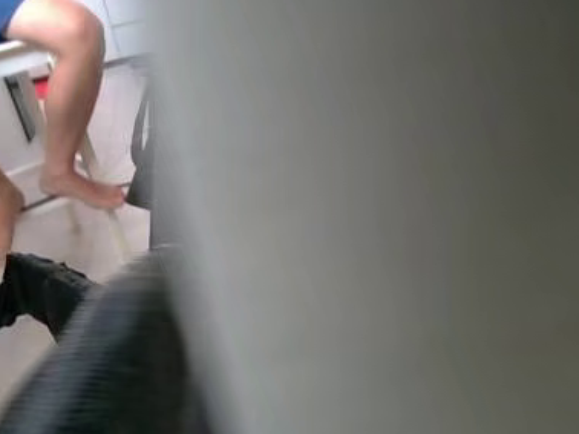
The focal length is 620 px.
Operator: Depth estimate for the surface at (270,232), please. Answer in a sentence.
Robot: The surface at (270,232) sits 5.9 cm from the camera.
Operator: I'd like the distance from the camera to the surface at (337,129). Answer in a sentence.
Robot: The depth at the surface at (337,129) is 5.5 cm.
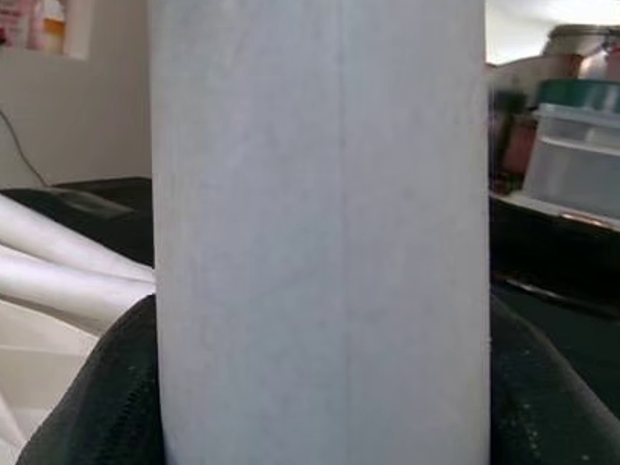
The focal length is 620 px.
Operator: Depth estimate for the leg at (316,248), please. Answer in a sentence.
Robot: The leg at (316,248) sits 5.9 cm from the camera.
Operator: I'd like the distance from the camera to the surface at (136,453). Answer in a sentence.
Robot: The depth at the surface at (136,453) is 6.2 cm.
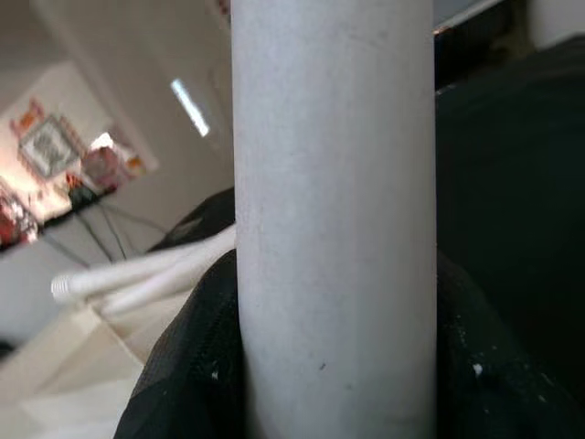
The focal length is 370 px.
Operator: Depth estimate for the surface at (198,354), please. Answer in a sentence.
Robot: The surface at (198,354) sits 5.8 cm from the camera.
Operator: I'd like the distance from the camera to the leg at (334,183). Answer in a sentence.
Robot: The depth at the leg at (334,183) is 5.6 cm.
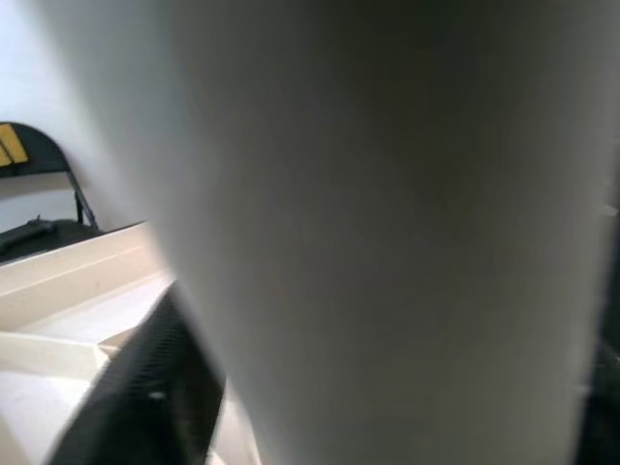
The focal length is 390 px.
Operator: Depth estimate for the leg at (388,233), please. Answer in a sentence.
Robot: The leg at (388,233) sits 4.6 cm from the camera.
Operator: I'd like the distance from the camera to the surface at (463,407). Answer in a sentence.
Robot: The depth at the surface at (463,407) is 5.2 cm.
